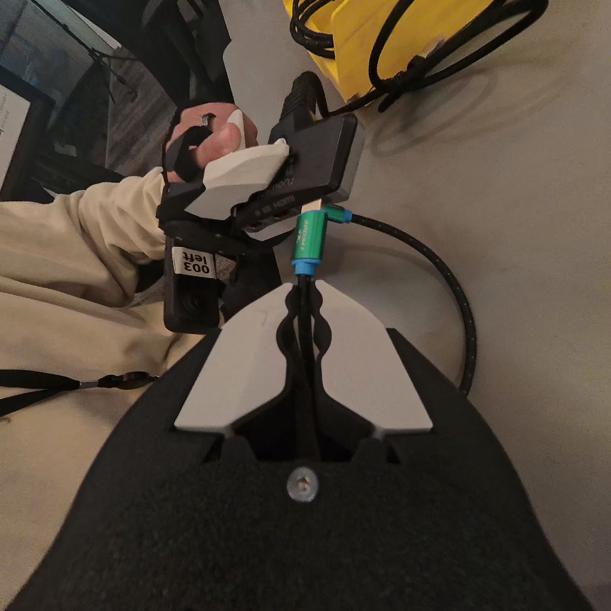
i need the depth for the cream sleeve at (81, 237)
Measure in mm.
366 mm from the camera.
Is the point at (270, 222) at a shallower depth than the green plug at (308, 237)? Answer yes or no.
No
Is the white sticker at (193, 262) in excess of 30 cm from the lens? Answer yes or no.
No
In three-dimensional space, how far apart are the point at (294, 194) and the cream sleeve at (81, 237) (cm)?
Around 38.7 cm, point to point.
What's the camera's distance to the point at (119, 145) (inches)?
Its depth is about 105.1 in.
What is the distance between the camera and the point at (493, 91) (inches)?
Approximately 9.5 in.
